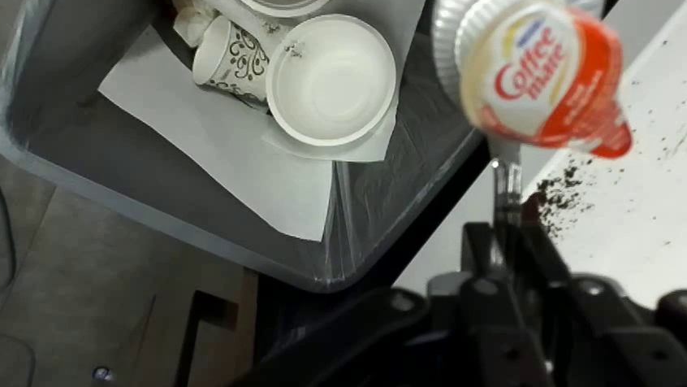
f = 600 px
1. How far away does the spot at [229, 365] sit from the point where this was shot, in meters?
It's roughly 0.574 m from the lens.
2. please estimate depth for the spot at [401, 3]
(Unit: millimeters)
Maybe 700 mm.
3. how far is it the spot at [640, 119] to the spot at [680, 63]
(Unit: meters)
About 0.026 m apart.
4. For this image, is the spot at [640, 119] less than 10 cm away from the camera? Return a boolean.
False
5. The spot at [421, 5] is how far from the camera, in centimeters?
Its depth is about 68.3 cm.
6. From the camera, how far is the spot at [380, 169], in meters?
Roughly 0.689 m from the viewpoint.
